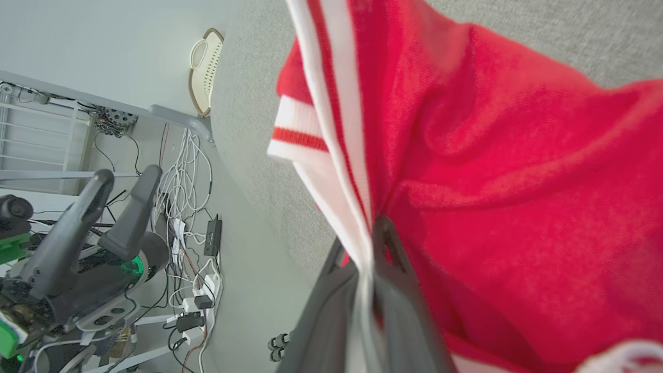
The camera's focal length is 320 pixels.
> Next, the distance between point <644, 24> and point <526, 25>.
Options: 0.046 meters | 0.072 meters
0.046 meters
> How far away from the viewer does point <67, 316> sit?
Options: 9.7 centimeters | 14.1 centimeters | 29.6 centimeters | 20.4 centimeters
20.4 centimeters
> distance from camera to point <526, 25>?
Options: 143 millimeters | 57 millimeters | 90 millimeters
143 millimeters
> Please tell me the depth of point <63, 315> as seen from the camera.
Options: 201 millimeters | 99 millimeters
201 millimeters
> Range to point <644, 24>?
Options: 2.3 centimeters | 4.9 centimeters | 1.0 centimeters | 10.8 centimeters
10.8 centimeters
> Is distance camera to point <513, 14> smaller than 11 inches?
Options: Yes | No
Yes
